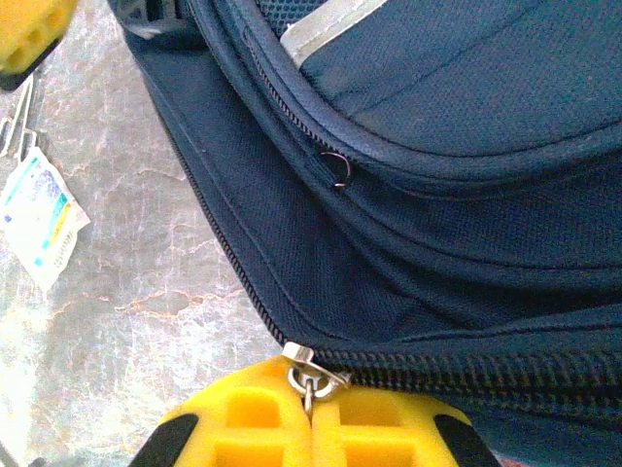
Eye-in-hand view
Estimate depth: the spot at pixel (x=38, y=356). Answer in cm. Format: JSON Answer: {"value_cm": 34.9}
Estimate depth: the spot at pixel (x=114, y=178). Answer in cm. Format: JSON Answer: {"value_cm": 30.5}
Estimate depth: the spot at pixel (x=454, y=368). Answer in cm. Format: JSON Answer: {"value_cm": 7.2}
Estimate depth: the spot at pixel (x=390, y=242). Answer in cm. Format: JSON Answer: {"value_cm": 10.7}
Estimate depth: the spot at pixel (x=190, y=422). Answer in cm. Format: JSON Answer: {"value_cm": 6.2}
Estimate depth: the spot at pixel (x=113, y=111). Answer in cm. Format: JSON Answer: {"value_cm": 31.4}
